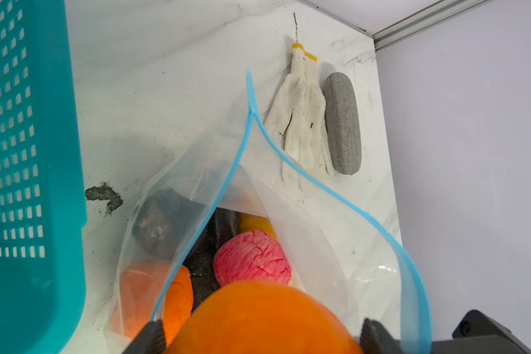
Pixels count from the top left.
- Give me the position of the white glove, taking the gripper's closed fingertip point as the reference, in m along the camera axes (x right, y down, z forward).
= (0.054, -0.116, 0.360)
- Along the camera axes (x right, y down, z forward), how far is the pink ball from the camera in each direction? Give signed values in m.
= (-0.011, 0.073, 0.259)
